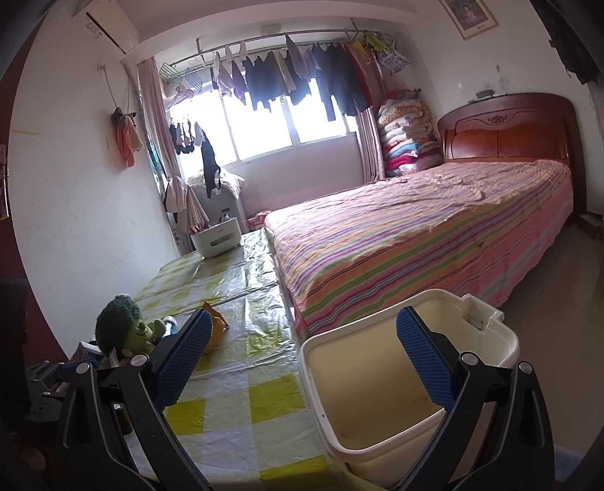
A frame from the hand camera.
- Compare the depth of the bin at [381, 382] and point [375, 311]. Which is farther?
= point [375, 311]
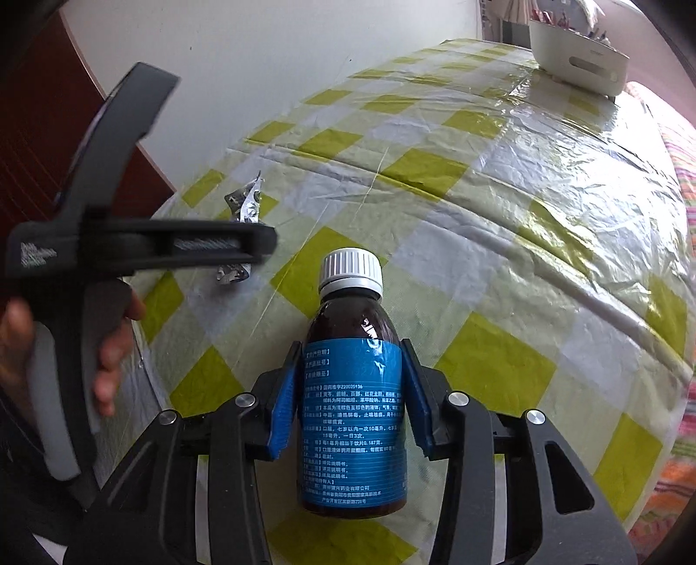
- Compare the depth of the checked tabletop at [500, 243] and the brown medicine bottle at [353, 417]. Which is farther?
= checked tabletop
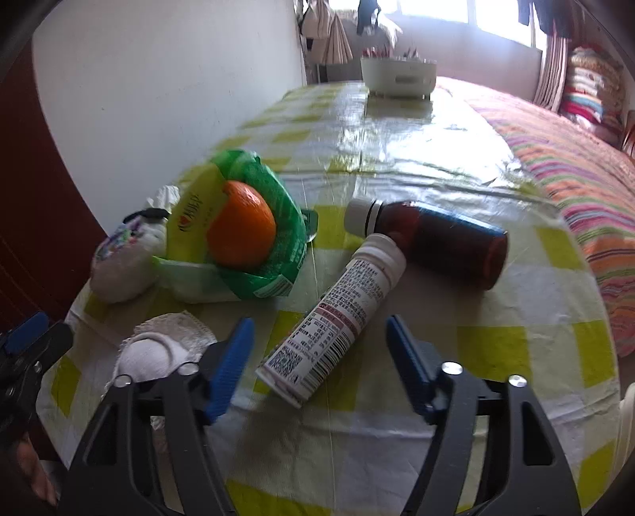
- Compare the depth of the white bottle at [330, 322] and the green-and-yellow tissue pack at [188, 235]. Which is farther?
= green-and-yellow tissue pack
